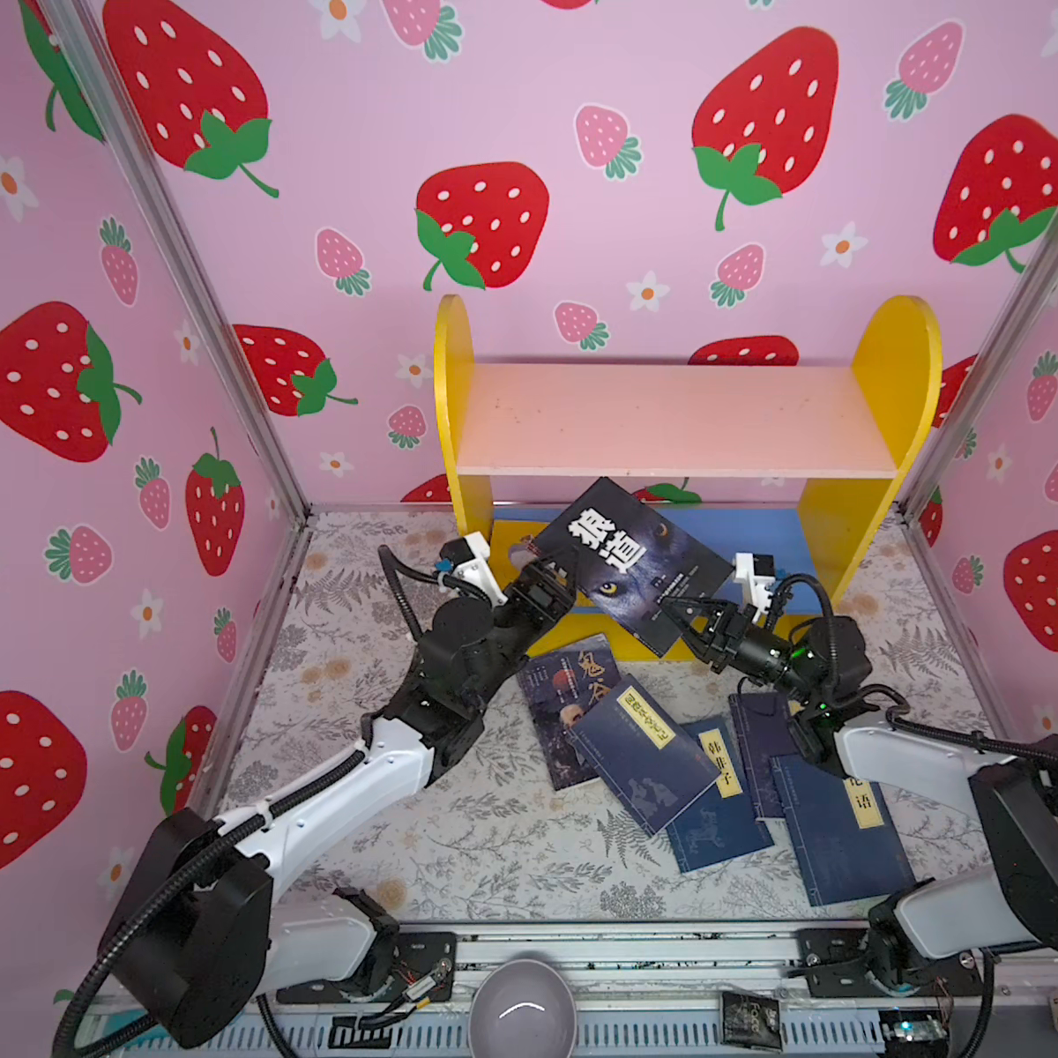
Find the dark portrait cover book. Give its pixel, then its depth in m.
(559, 687), 0.978 m
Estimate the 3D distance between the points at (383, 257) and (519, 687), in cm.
66.0
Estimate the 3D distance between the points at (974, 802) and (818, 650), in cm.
19.6
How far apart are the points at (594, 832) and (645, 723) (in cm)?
16.1
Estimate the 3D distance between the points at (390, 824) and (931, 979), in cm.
66.2
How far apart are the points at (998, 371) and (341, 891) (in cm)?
117.7
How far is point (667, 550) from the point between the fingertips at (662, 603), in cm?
7.1
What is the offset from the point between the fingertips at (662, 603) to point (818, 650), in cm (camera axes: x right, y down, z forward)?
13.9, 4.0, -12.9
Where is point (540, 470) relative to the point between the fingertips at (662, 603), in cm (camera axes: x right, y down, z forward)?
-14.4, -15.1, -5.9
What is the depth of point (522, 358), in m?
1.05
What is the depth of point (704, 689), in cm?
99.5
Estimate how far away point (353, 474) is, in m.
1.21
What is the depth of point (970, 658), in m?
1.08
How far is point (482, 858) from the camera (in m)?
0.84
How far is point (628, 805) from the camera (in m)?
0.86
